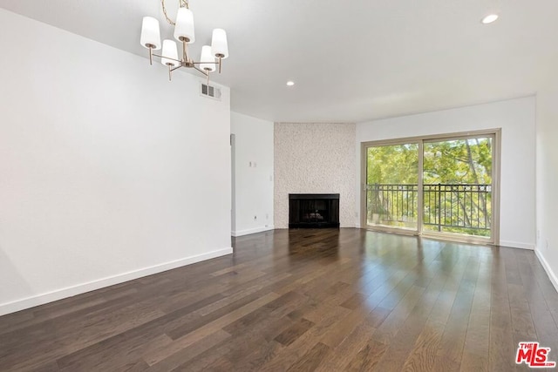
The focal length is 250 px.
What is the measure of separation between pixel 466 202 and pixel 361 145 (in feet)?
7.97

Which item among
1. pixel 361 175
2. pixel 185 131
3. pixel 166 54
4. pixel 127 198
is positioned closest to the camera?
pixel 166 54

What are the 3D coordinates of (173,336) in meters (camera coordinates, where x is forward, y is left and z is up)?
(1.80, 0.77, -1.09)

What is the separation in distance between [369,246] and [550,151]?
262 cm

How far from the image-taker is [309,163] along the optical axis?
242 inches

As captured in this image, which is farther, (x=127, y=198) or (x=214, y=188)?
(x=214, y=188)

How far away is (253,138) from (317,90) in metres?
2.11

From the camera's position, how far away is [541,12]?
2.05 m

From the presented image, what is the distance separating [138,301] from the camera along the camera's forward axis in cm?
234

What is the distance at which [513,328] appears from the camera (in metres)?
1.89

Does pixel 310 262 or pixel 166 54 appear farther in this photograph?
pixel 310 262

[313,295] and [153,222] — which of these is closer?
[313,295]

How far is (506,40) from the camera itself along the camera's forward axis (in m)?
2.46

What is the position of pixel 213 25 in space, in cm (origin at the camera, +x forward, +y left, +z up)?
(228, 60, 147)

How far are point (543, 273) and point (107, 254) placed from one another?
201 inches

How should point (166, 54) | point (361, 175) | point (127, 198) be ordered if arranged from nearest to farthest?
1. point (166, 54)
2. point (127, 198)
3. point (361, 175)

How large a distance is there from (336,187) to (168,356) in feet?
16.8

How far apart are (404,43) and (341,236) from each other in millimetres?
3584

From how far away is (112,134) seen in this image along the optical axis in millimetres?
2682

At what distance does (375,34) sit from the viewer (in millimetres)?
2383

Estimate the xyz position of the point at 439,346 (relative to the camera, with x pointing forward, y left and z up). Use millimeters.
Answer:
(1688, -1091, -1088)

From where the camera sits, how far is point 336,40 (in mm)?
2494

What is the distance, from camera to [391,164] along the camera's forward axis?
5.68 m
